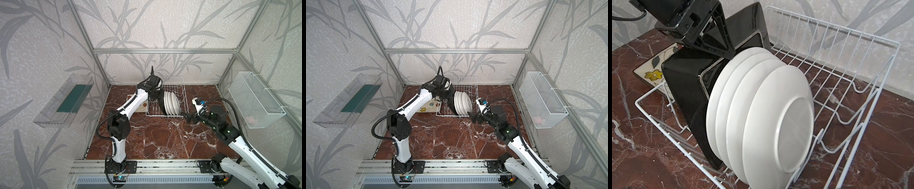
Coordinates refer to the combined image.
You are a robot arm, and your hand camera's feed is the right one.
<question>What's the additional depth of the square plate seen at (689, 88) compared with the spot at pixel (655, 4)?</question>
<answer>~6.0 cm</answer>
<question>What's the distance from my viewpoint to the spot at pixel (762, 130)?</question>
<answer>~25.1 cm</answer>
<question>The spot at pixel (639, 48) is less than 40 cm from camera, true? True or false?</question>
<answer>false</answer>
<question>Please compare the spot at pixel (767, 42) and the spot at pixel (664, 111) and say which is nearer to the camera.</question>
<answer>the spot at pixel (767, 42)</answer>
